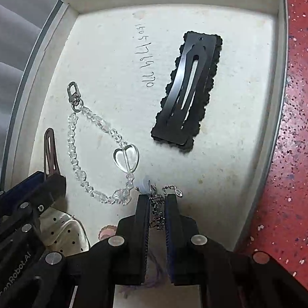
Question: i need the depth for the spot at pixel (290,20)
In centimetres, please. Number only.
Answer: 10.5

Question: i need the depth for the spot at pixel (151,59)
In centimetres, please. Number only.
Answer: 14.1

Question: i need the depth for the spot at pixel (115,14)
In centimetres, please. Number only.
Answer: 16.0

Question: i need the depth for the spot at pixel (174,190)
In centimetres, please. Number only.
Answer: 13.0

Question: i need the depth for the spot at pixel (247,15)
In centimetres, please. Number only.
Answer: 11.4

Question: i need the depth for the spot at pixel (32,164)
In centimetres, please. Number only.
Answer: 19.2

